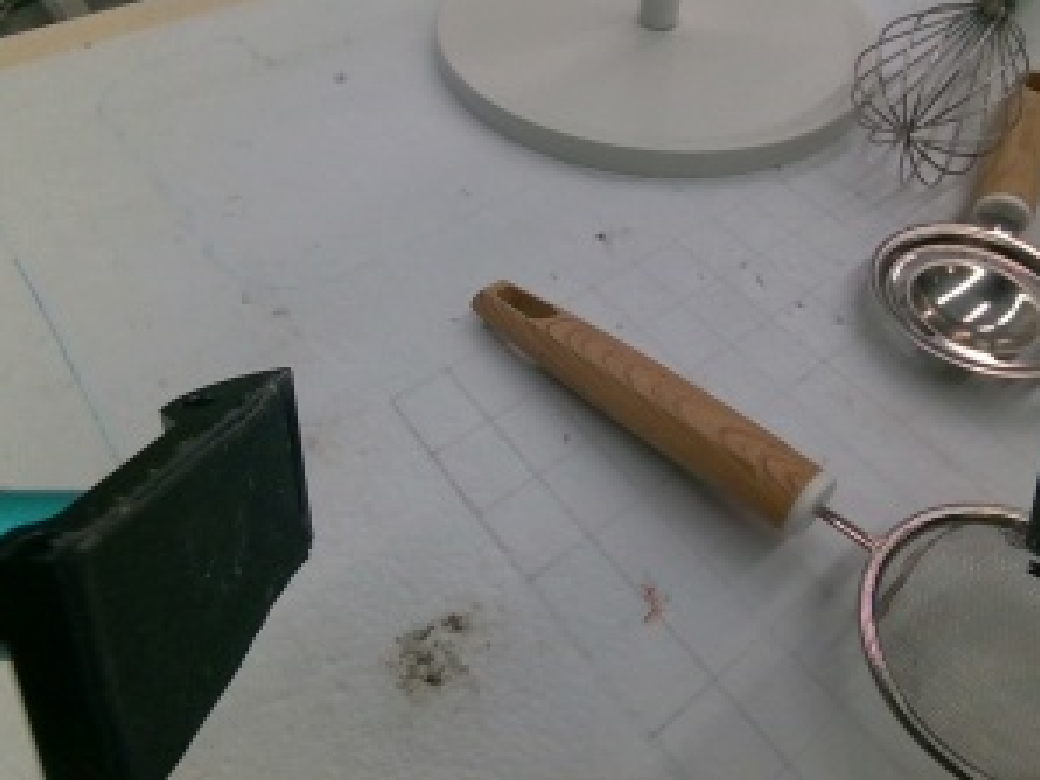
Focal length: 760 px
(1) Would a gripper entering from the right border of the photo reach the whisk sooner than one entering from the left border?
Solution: Yes.
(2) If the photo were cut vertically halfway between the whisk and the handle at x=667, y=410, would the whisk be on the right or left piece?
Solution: Right.
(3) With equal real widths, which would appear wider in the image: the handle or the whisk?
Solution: The handle.
